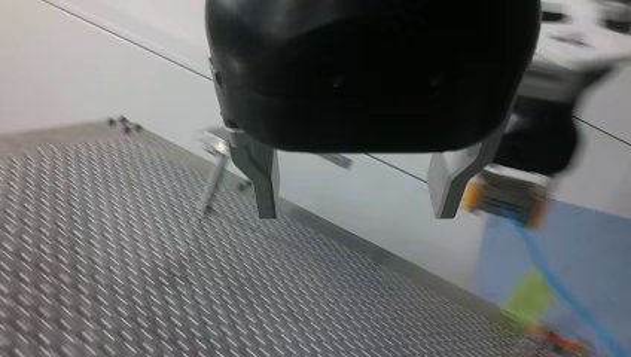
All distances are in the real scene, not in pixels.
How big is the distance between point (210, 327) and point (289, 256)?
18.7 centimetres

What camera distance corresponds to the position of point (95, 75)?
4.127ft

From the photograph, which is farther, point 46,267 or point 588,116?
point 588,116

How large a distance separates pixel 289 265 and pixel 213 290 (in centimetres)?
12.6

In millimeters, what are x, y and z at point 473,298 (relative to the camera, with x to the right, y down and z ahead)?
(239, 165, 706)

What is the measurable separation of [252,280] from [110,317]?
0.527 feet

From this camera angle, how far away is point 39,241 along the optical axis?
0.420 metres

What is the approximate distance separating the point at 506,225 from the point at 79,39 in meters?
1.208

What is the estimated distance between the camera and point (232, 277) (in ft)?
1.613

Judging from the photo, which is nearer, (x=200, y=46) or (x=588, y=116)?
(x=588, y=116)

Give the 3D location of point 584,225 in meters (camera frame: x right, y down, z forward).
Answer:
(0.598, 0.074, 1.030)

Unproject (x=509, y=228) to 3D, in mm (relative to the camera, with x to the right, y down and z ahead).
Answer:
(418, 79, 1003)

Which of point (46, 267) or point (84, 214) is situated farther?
point (84, 214)

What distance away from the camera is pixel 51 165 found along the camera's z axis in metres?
0.543

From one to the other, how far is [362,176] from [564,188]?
1.856 ft

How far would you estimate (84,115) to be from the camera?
1304mm

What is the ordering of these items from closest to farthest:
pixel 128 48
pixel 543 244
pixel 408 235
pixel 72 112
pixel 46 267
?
pixel 46 267, pixel 543 244, pixel 408 235, pixel 128 48, pixel 72 112

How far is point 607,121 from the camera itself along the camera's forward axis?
1148 mm

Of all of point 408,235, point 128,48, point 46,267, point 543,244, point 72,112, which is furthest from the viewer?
point 72,112

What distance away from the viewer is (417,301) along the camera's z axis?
0.634m

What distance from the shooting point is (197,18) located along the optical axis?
53.07 inches

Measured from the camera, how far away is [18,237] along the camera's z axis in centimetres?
41.3

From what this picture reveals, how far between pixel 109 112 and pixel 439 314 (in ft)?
3.519
